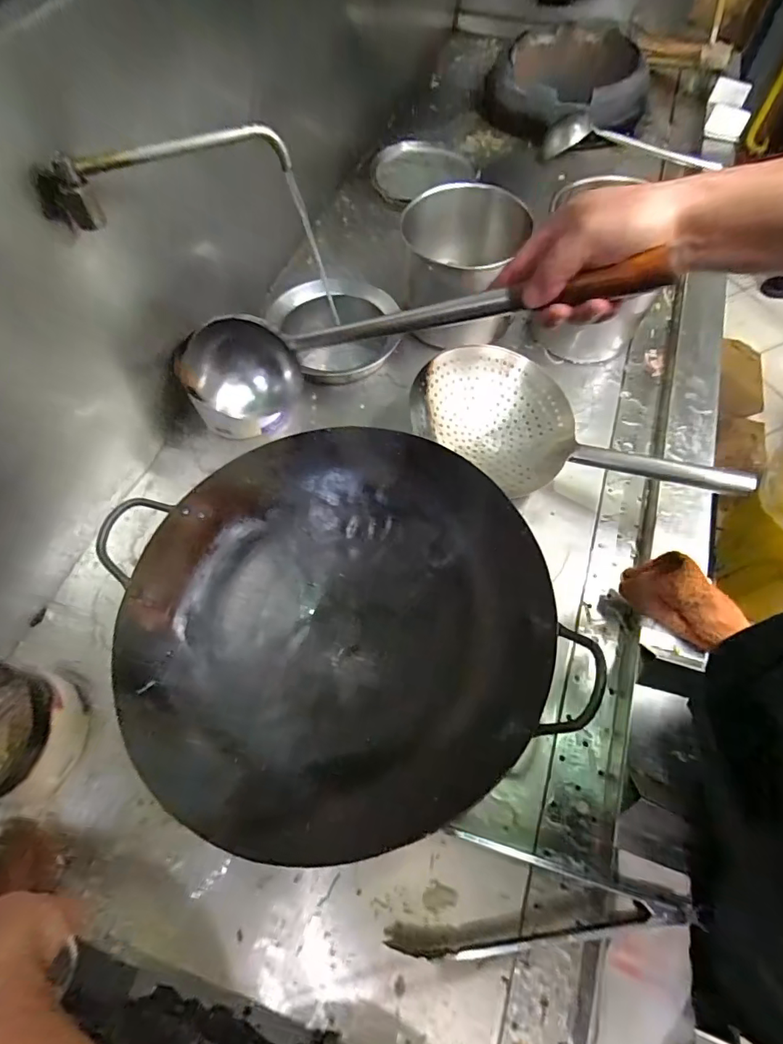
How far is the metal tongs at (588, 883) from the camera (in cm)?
49.2
